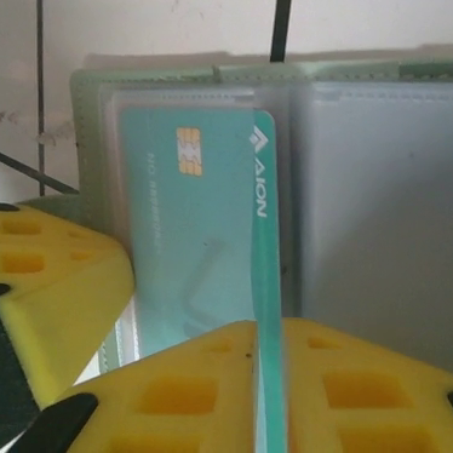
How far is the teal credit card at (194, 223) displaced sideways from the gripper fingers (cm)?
Left by 1.9 cm

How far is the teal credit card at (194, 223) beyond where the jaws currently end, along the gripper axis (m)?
0.033 m

